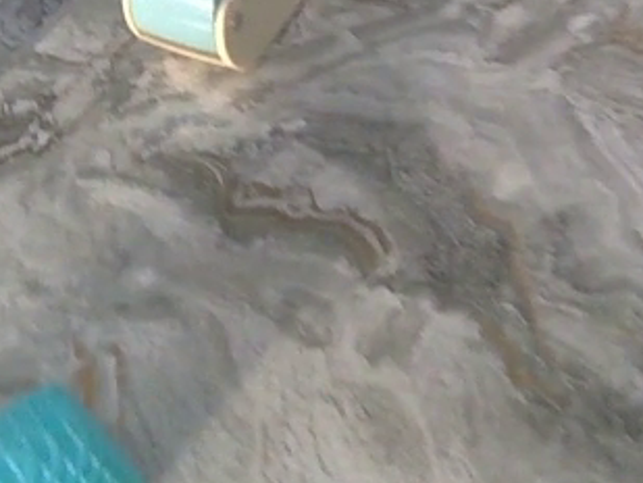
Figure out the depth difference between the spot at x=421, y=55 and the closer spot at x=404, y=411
2.5 inches
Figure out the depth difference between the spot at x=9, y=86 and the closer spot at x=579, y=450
3.4 inches
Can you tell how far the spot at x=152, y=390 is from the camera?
9.0 inches
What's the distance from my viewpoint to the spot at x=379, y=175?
10.2 inches
